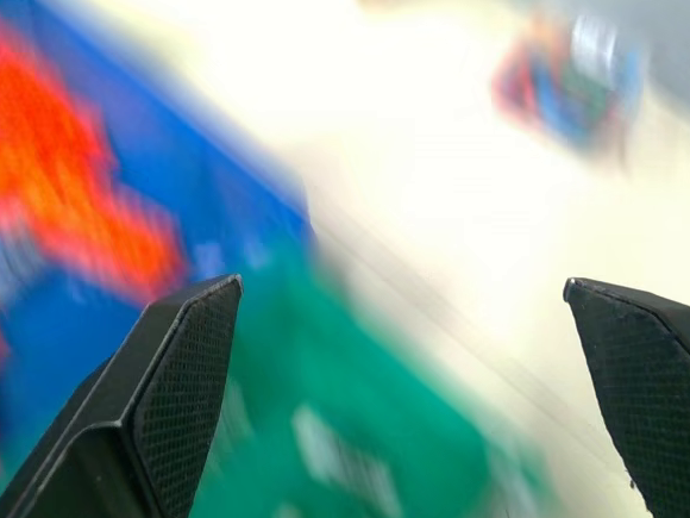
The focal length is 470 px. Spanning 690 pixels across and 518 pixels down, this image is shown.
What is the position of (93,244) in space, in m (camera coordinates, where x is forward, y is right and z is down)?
(0.220, -0.120, -0.007)

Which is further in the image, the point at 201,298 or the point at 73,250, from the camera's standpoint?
the point at 73,250

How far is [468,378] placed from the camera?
255mm

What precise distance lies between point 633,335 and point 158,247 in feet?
0.67

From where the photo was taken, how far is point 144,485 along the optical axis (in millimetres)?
59

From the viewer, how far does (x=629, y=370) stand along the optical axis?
0.08 m

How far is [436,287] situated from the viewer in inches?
11.50

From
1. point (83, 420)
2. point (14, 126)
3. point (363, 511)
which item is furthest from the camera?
point (14, 126)

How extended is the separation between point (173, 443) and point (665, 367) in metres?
0.07

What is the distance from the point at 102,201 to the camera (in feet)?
0.76

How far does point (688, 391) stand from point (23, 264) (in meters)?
0.24

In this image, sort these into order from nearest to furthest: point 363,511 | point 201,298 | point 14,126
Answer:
point 201,298 < point 363,511 < point 14,126

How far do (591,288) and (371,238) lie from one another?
0.21 m

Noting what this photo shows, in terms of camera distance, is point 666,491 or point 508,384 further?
point 508,384

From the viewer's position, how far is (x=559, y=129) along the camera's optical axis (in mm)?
399

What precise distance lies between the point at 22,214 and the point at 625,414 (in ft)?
0.81

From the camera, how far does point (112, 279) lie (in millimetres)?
215

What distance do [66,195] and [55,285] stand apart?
49 mm

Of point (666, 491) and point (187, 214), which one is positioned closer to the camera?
point (666, 491)

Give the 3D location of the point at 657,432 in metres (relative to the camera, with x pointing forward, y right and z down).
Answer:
(0.072, 0.048, 0.027)

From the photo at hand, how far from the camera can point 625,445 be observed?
80 mm

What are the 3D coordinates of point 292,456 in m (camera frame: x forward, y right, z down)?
(0.196, -0.022, 0.083)

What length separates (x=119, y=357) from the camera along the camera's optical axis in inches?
2.51
